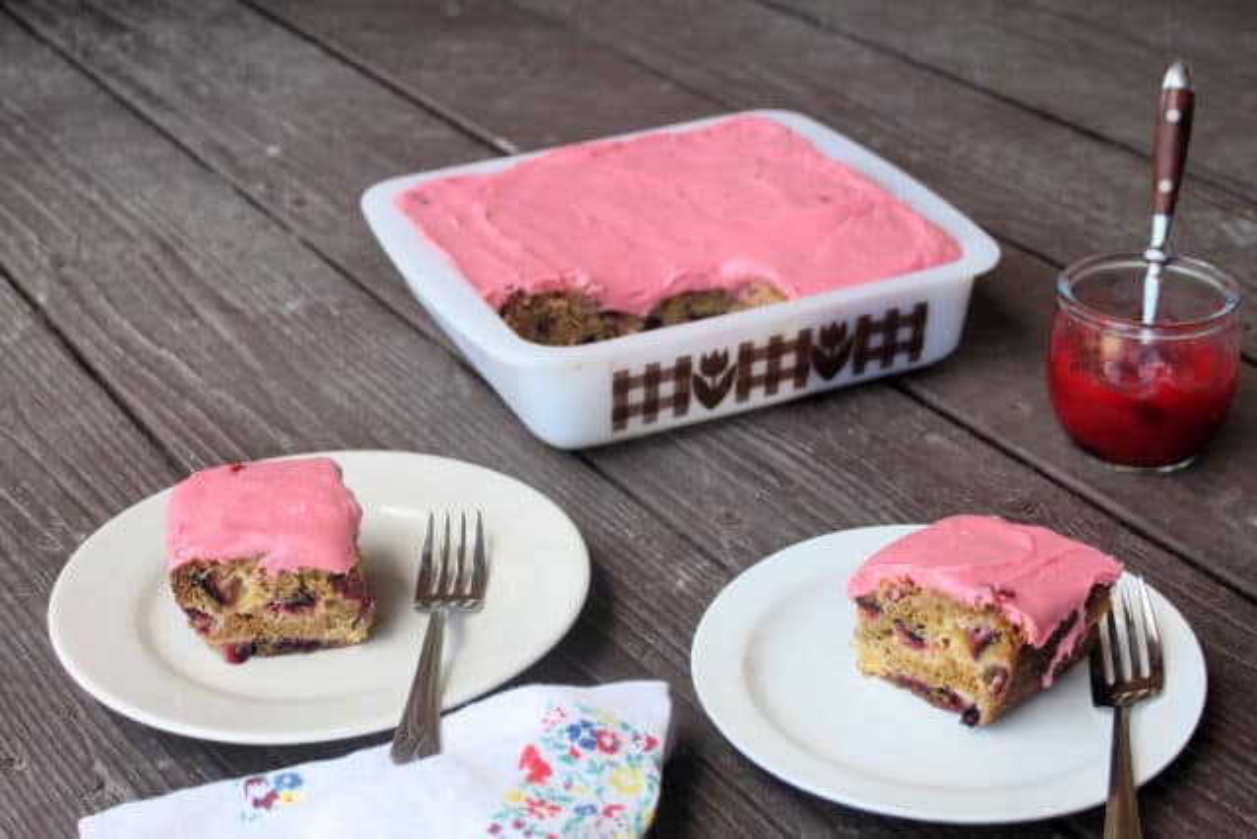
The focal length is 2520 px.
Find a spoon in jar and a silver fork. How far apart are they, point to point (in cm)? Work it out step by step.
Spoon in jar: pixel (1167, 173), depth ≈ 96.3 cm
Silver fork: pixel (438, 600), depth ≈ 88.3 cm
Gap in the image plane ≈ 31.5 cm
Depth gap = 96.3 - 88.3 = 8.0 cm
Distance = √(gap in the image plane² + depth gap²) = √(31.5² + 8.0²) = 32.5 cm
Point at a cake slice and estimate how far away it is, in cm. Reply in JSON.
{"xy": [979, 612], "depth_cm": 82.1}
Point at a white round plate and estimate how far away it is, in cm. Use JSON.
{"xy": [323, 684], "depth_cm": 85.0}
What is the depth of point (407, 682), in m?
0.843
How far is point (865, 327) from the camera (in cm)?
102.4
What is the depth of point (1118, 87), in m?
1.360
